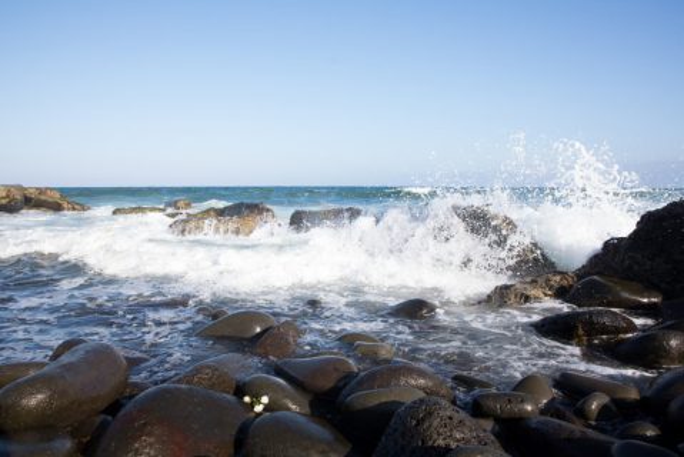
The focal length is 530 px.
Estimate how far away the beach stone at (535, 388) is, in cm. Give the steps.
Opposite edges: (521, 378), (553, 397)
Physical span: about 28.0 cm
Span in pixels = sqrt((553 - 521)^2 + (397 - 378)^2) = 37 px
Distance from the camera = focal length * physical span / span in pixels = 530 * 28.0 / 37 = 401.1 cm
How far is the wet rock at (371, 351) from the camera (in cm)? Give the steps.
Opposite edges: (353, 350), (395, 350)
Physical span: about 39.4 cm
Span in pixels = 395 - 353 = 42 px
Distance from the camera = focal length * physical span / span in pixels = 530 * 39.4 / 42 = 497.2 cm
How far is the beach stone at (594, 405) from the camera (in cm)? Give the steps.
Opposite edges: (575, 409), (617, 409)
Physical span: about 29.4 cm
Span in pixels = 617 - 575 = 42 px
Distance from the camera = focal length * physical span / span in pixels = 530 * 29.4 / 42 = 371.0 cm
